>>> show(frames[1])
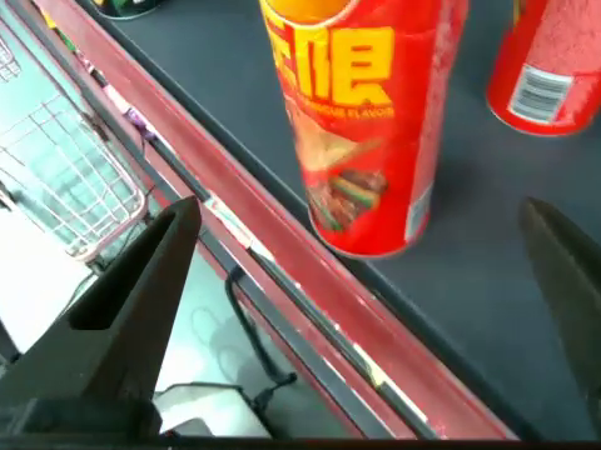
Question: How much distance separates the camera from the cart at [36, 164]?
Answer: Approximately 151.2 cm.

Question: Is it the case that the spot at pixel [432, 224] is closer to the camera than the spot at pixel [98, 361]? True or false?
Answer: false

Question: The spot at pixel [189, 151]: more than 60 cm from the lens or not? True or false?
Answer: false

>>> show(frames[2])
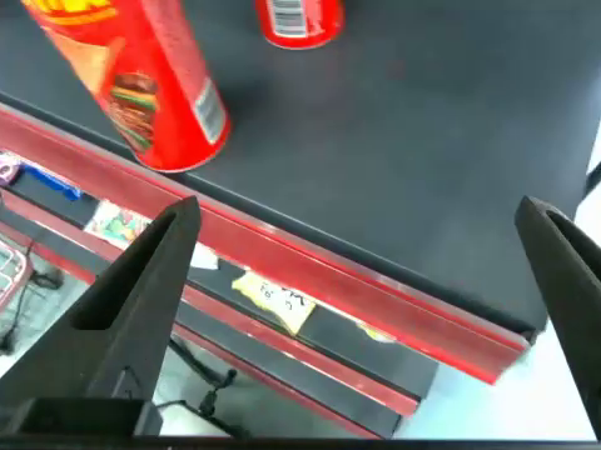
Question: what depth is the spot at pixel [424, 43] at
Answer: Somewhere near 30.1 cm.

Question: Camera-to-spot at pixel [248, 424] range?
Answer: 101.5 cm or so.

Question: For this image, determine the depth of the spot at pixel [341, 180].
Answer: About 24.8 cm from the camera.

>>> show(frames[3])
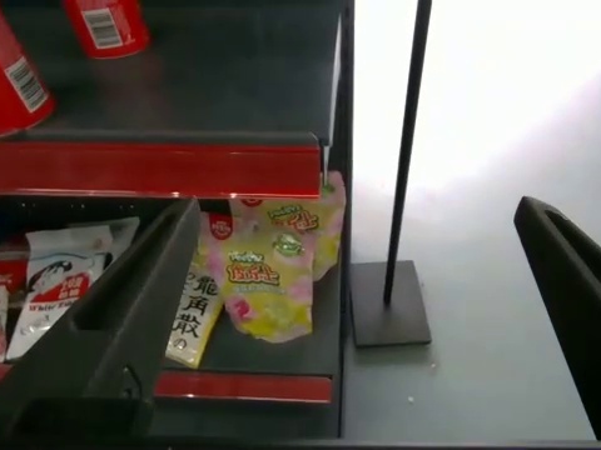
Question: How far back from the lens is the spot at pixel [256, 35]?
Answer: The camera is 43.4 cm from the spot at pixel [256, 35].

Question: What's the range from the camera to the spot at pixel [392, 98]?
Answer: Depth: 190.4 cm.

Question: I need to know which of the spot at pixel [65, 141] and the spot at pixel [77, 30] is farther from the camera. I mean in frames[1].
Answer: The farther one is the spot at pixel [65, 141].

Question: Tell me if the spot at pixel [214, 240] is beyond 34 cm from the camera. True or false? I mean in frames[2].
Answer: false

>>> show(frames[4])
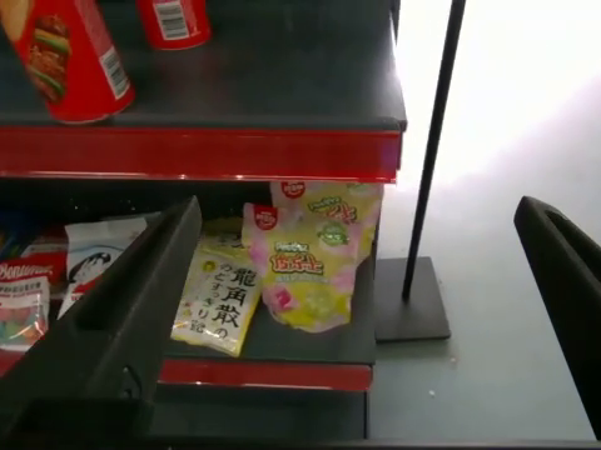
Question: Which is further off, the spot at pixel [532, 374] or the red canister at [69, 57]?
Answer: I think the spot at pixel [532, 374].

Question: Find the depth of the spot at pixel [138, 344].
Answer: That's 8.5 cm.

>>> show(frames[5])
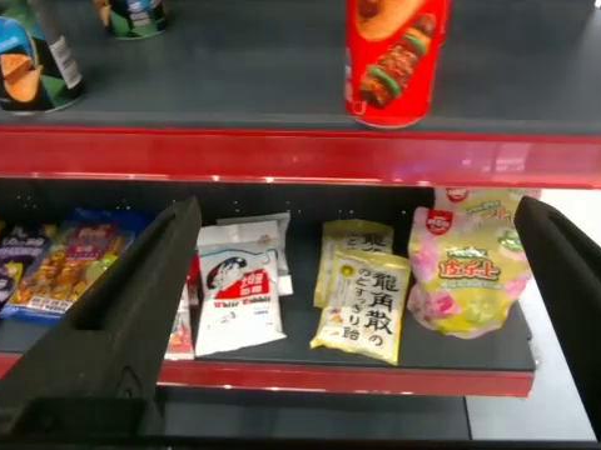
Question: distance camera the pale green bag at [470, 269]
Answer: About 54.5 cm.

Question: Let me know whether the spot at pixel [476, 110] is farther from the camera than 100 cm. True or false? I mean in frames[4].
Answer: true

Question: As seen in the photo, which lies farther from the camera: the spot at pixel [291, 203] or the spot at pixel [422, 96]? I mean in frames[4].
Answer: The spot at pixel [422, 96] is further away.

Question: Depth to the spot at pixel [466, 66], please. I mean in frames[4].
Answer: I'd say 202.3 cm.

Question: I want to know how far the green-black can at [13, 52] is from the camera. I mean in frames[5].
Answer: Estimated at 30.0 cm.

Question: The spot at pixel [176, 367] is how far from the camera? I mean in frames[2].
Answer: I'd say 112.3 cm.

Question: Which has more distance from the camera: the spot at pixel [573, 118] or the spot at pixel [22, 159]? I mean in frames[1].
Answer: The more distant is the spot at pixel [22, 159].

